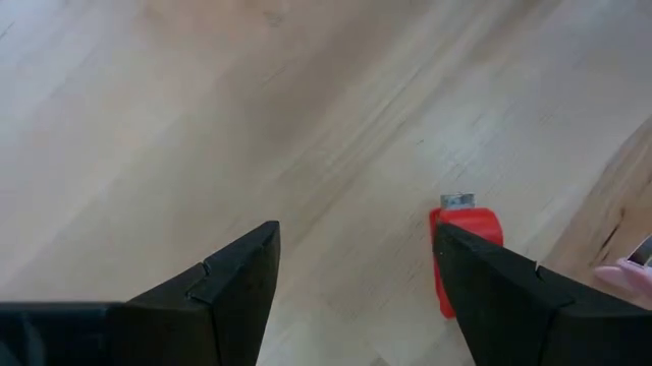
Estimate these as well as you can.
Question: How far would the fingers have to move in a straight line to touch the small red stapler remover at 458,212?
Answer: Roughly 3.8 centimetres

